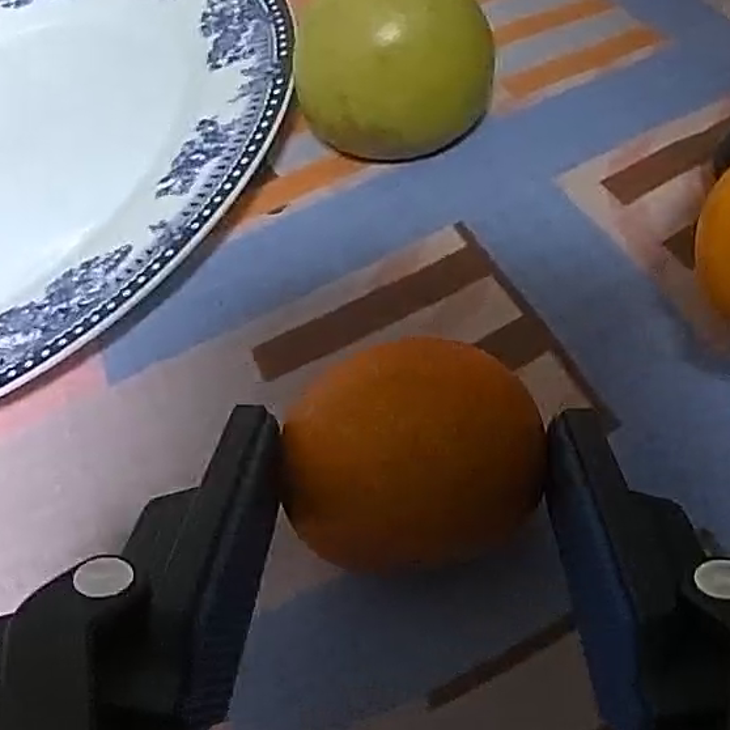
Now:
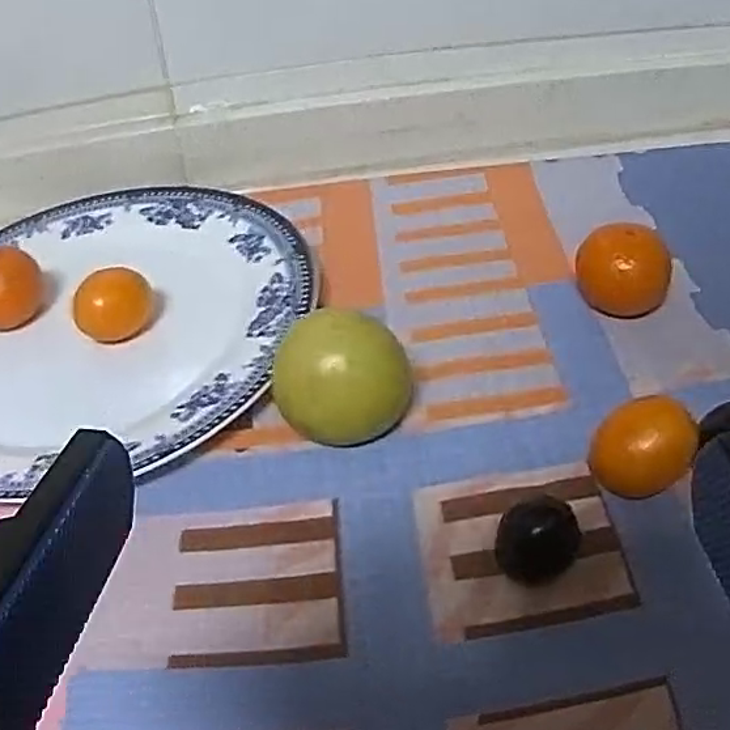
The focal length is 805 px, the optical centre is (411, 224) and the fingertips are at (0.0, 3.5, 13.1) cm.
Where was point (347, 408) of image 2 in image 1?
[436, 87]
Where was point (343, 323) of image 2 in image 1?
out of view
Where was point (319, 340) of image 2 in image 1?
[368, 6]
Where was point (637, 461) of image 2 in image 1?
out of view
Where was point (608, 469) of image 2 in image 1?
out of view
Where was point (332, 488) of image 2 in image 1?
[442, 212]
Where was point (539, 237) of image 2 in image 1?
out of view
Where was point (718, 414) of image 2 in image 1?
out of view
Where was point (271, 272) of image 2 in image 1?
out of view
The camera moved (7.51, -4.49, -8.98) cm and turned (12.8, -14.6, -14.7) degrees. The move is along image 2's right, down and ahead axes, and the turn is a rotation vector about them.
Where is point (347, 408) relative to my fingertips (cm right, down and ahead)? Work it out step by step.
In image 1: (436, 87)
Lens distortion: small
With the camera's turn undone = (436, 87) rotated by (-12.8, 14.6, 14.7) degrees = (657, 303)
Shift in x = 657 − 347 = 310 px
Pixels from centre = 657 − 411 = 246 px
Depth = (focal length × move right − pixels from centre × move ahead) / shift = (805 × 7.51 − 246 × (-8.98)) / 310 = (6045.55 − (-2209.08)) / 310 = 8254.63 / 310 = 26.6 cm
Right of the camera = (x − centre x) × depth / focal length = (347 − 411) × 26.6 / 805 = -2.1 cm
Down from the camera = (y − centre y) × depth / focal length = (408 − 224) × 26.6 / 805 = 6.1 cm
Offset = (right, down, depth) − fingertips = (-2.1, 6.1, 26.6) − (0.0, 3.5, 13.1) = (-2.1, 2.6, 13.5) cm
Would the fingertips close on that exact spot? no
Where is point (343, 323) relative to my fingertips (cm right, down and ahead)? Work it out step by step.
In image 1: out of view, so can't triangulate
Estimated depth ≈ 27.3 cm
Right of the camera = (x − centre x) × depth / focal length = (343 − 411) × 27.3 / 805 = -2.3 cm
Down from the camera = (y − centre y) × depth / focal length = (323 − 224) × 27.3 / 805 = 3.4 cm
Offset = (right, down, depth) − fingertips = (-2.3, 3.4, 27.3) − (0.0, 3.5, 13.1) = (-2.3, -0.1, 14.2) cm
Would the fingertips close on that exact spot? no
